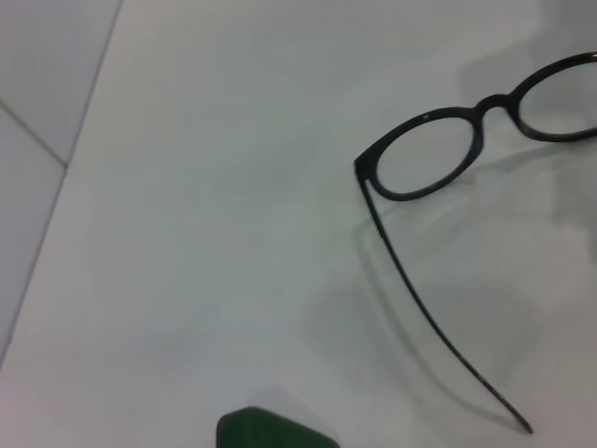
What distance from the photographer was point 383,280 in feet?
1.167

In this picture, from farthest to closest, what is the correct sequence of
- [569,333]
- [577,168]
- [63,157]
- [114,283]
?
[63,157] → [114,283] → [577,168] → [569,333]

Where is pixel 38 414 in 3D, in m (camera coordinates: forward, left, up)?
(0.387, 0.147, -0.108)

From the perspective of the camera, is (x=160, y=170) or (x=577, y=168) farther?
(x=160, y=170)

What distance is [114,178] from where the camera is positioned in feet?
1.573

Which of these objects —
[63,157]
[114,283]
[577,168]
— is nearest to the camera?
[577,168]

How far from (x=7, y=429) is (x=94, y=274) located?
0.103 m

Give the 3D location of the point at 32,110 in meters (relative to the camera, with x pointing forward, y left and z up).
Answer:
(0.475, 0.184, 0.079)

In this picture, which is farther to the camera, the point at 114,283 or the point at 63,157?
the point at 63,157

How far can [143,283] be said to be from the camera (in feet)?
1.359

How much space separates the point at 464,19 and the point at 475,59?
0.124 ft

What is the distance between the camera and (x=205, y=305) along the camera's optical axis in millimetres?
388

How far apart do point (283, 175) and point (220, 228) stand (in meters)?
0.051

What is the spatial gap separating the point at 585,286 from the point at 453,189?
8.7cm

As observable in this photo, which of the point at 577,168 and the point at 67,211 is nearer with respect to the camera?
the point at 577,168

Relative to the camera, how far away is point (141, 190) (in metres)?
0.463

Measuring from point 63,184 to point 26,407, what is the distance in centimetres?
16.9

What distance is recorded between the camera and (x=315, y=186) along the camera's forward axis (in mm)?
409

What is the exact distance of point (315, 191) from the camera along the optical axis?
0.407m

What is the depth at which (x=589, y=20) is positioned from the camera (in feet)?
1.325

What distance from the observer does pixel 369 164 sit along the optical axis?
0.338 meters

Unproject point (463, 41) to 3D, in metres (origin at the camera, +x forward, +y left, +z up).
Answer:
(0.433, -0.101, 0.113)

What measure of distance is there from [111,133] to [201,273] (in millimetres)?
166
